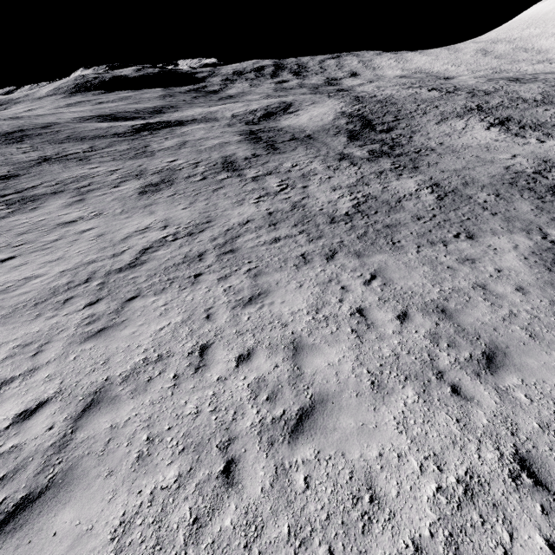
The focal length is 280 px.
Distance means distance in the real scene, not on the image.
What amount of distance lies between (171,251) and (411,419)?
1077 centimetres

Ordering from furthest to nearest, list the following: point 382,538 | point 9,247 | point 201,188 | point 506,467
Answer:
point 201,188
point 9,247
point 506,467
point 382,538

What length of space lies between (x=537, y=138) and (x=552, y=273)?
112 ft

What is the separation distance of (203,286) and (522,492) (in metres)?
8.37

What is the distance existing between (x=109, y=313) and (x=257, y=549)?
7.12m

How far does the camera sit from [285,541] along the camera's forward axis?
3.25m

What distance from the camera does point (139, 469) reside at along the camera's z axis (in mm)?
4117

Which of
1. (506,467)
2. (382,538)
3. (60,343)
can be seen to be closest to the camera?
(382,538)

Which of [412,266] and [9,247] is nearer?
[412,266]

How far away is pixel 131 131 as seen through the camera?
4541 cm

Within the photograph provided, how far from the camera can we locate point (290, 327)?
698 centimetres

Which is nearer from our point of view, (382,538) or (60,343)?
(382,538)

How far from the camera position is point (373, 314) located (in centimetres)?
727

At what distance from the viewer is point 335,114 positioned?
48844 millimetres

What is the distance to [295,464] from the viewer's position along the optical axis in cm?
403

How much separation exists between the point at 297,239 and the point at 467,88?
73.8 meters

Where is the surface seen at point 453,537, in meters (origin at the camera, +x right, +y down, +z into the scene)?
(2.01, 2.97, 3.17)

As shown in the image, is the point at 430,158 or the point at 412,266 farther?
the point at 430,158

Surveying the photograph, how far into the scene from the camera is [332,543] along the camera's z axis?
3.21 meters

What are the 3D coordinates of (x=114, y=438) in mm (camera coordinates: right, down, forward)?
(-2689, 2661, 4590)

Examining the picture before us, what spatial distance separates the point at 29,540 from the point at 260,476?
290 cm

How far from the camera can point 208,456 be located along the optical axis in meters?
4.22

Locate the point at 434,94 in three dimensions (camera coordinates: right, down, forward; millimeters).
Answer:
(32347, -37516, 57031)
